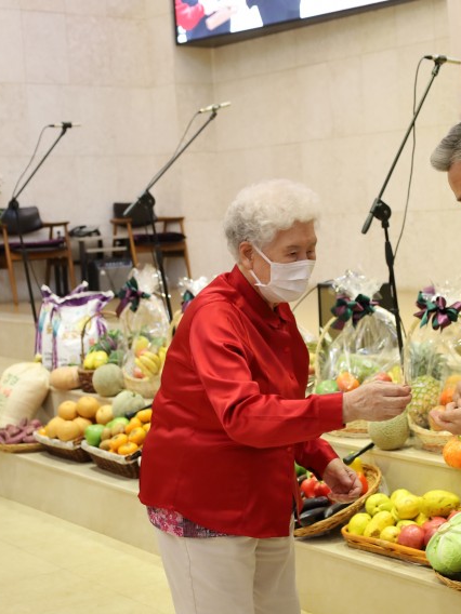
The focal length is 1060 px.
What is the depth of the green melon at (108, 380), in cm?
563.3
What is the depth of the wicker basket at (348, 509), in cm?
377.5
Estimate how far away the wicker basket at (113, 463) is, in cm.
486.3
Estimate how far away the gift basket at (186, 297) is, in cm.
538.3
